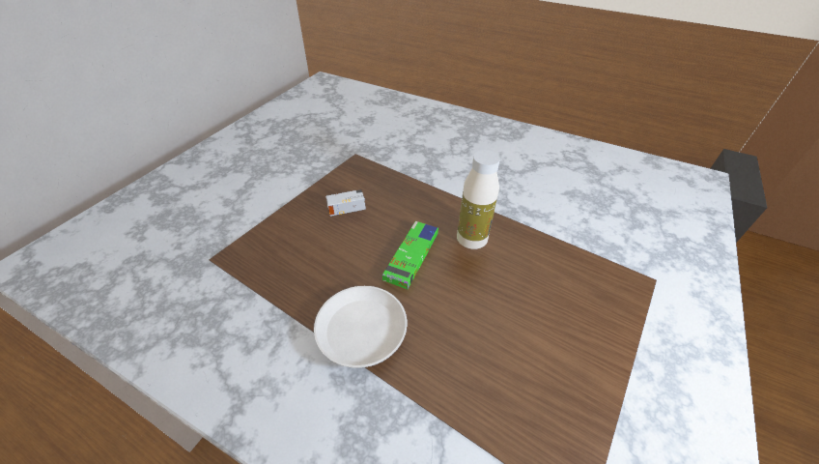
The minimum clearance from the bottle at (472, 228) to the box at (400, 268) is 0.03 metres.
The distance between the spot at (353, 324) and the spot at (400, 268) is 0.09 metres.
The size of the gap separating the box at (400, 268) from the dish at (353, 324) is 0.02 metres.
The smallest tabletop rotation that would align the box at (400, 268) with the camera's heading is 23 deg.
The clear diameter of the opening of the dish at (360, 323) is 0.10 metres.
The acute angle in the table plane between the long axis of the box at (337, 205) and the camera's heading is 72 deg.
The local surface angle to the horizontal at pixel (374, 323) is 0 deg.
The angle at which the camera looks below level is 45 deg.
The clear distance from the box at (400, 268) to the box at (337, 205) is 0.08 metres.
